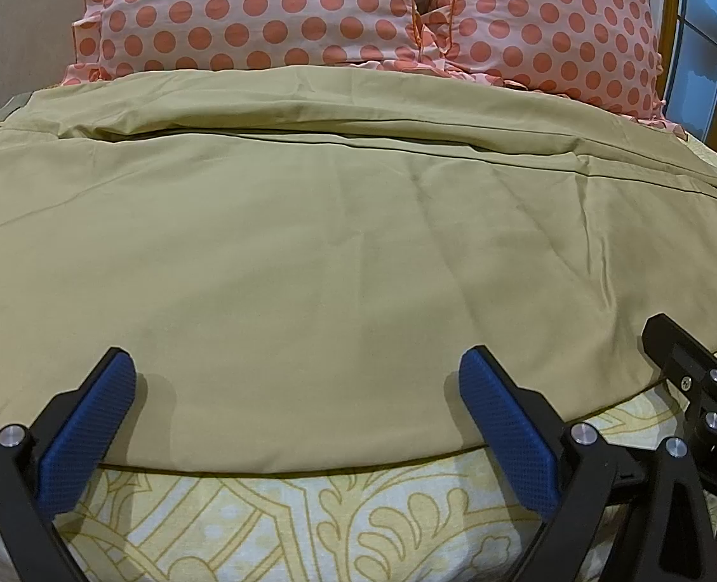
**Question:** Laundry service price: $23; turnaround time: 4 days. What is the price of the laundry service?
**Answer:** It is $23.

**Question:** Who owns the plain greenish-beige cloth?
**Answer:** I can't tell from the photo who owns the cloth.

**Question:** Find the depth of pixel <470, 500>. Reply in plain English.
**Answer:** About 0.09 m.

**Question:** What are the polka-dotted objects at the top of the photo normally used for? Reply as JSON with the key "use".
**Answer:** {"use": "resting the head on while sleeping"}

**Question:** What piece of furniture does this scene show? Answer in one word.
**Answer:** Bed

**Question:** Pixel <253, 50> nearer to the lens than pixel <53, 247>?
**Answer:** no

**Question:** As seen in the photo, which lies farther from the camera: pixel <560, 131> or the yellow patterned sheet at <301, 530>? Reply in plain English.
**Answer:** I'd go with pixel <560, 131>.

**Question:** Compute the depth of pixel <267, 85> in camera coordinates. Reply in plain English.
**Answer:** I'd estimate 0.29 m.

